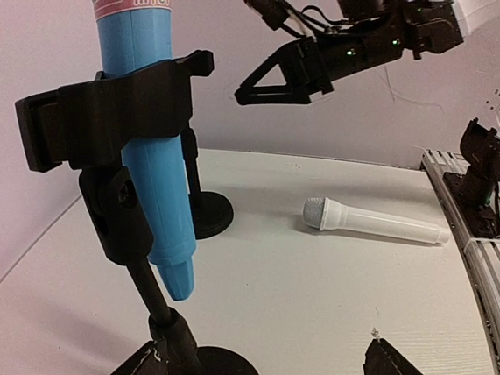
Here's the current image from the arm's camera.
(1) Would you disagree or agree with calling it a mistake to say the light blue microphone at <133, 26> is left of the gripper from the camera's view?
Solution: disagree
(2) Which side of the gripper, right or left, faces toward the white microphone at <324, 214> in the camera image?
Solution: right
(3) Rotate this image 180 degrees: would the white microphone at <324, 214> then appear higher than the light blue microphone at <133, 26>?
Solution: yes
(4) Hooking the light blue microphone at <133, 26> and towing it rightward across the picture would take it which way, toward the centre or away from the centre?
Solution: toward the centre
